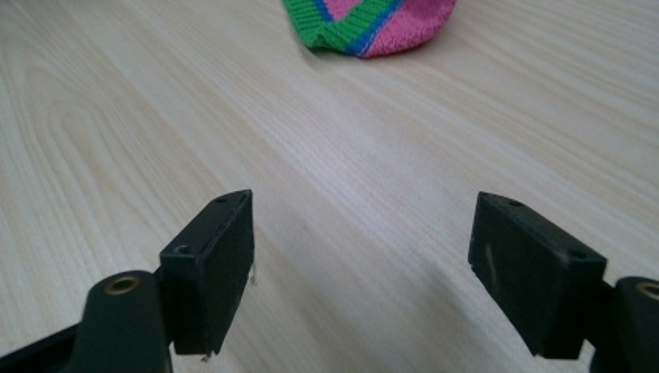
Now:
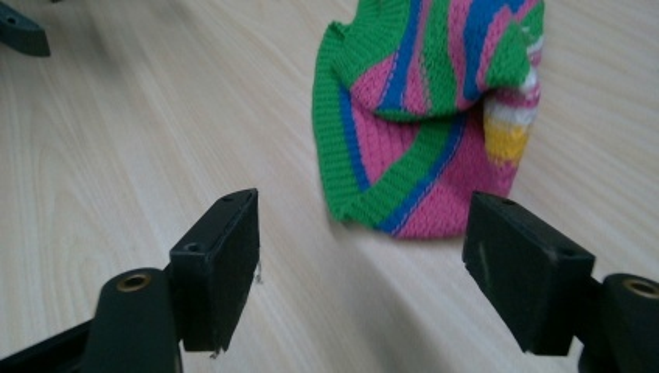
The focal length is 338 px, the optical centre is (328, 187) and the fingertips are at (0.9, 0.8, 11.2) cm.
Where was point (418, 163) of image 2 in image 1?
[379, 3]
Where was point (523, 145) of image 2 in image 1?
out of view
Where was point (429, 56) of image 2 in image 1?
out of view
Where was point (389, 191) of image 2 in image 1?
[355, 23]
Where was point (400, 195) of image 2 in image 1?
[365, 24]
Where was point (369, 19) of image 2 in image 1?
out of view
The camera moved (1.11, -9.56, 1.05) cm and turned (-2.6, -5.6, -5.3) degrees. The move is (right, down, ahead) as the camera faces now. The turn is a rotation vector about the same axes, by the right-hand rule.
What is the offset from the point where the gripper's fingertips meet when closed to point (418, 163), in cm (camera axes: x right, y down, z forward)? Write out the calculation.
Match in image 1: (379, 3)
Lens distortion: small
Corrected for the turn = (379, 3) rotated by (2.6, 5.6, 5.3) degrees = (434, -14)
Shift in y = -14 - 163 = -177 px
Pixels from centre = -14 - 187 = -201 px
Depth = (focal length * move down - pixels from centre * move ahead) / shift = (338 * (-9.56) - (-201) * 1.05) / (-177) = (-3231.28 - (-211.05)) / (-177) = -3020.23 / (-177) = 17.1 cm
Right of the camera = (x - centre x) * depth / focal length = (418 - 328) * 17.1 / 338 = 4.6 cm
Down from the camera = (y - centre y) * depth / focal length = (163 - 187) * 17.1 / 338 = -1.2 cm
Offset = (right, down, depth) - fingertips = (4.6, -1.2, 17.1) - (0.9, 0.8, 11.2) = (3.7, -2.0, 5.9) cm
Is that point where the fingertips would close? no
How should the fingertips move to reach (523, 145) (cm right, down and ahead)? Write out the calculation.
Match in image 1: out of view, so can't triangulate
Depth: about 14.0 cm
Right of the camera = (x - centre x) * depth / focal length = (523 - 328) * 14.0 / 338 = 8.1 cm
Down from the camera = (y - centre y) * depth / focal length = (145 - 187) * 14.0 / 338 = -1.7 cm
Offset = (right, down, depth) - fingertips = (8.1, -1.7, 14.0) - (0.9, 0.8, 11.2) = (7.2, -2.5, 2.8) cm
Is that point where the fingertips would close? no
